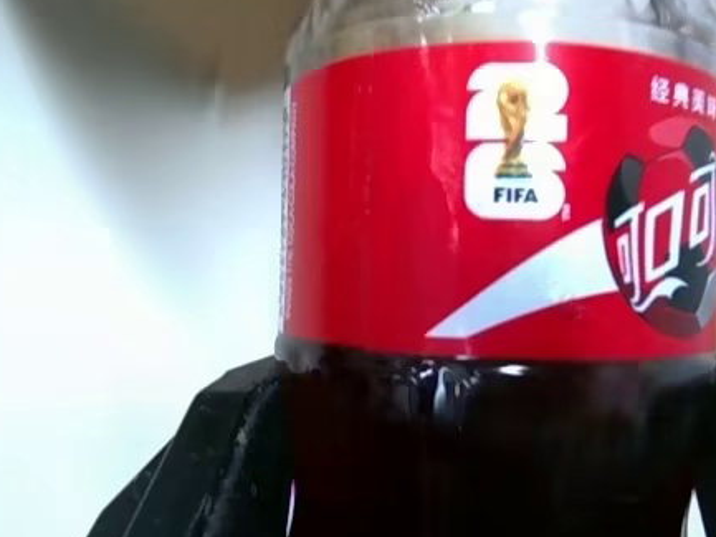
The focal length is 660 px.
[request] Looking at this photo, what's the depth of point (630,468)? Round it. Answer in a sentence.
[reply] The depth is 7 cm.
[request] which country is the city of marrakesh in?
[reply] morocco
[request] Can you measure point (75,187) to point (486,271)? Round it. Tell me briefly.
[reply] 19 cm
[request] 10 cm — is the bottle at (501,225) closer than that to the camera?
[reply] Yep
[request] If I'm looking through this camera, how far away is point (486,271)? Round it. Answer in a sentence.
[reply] It's roughly 7 cm from the lens.
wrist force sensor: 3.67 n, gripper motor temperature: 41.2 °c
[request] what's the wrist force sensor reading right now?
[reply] the wrist force sensor reads 3.67 n.
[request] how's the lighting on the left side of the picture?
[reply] it's very bright and looks washed out over there.
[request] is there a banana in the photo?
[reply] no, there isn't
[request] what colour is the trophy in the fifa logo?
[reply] gold
